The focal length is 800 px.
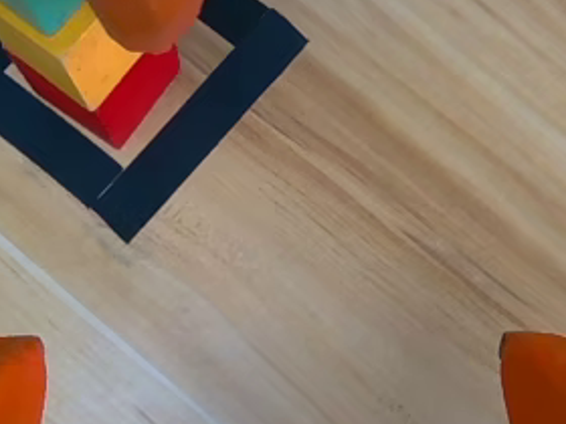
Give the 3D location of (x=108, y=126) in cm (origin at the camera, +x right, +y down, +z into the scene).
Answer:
(-6.0, -2.9, 27.6)

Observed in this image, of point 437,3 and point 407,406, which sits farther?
point 437,3

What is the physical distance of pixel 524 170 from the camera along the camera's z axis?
0.973 feet

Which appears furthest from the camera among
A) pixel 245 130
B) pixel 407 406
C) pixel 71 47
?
pixel 245 130

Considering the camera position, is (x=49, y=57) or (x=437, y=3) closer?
(x=49, y=57)

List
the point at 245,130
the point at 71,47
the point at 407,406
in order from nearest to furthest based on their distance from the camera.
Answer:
the point at 71,47 < the point at 407,406 < the point at 245,130

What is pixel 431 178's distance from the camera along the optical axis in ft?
0.969

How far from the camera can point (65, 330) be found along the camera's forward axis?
280 millimetres

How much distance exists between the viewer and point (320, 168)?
11.66 inches

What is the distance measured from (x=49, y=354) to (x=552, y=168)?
0.194 meters

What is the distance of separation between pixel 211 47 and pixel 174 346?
0.372 feet

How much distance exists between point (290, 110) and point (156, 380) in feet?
0.364

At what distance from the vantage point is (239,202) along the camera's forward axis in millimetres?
293

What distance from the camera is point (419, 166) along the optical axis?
29.7 centimetres

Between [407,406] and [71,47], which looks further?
[407,406]

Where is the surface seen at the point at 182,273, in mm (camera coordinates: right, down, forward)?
(-36, 22, 286)

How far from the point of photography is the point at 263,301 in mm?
283

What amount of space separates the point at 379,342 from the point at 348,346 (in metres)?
0.011

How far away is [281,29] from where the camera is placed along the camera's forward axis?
31.0cm

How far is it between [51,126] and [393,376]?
156 millimetres

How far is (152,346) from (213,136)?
0.081 metres

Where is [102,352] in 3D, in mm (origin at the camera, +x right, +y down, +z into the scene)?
(-65, 50, 278)

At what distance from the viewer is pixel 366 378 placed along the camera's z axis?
0.277 metres
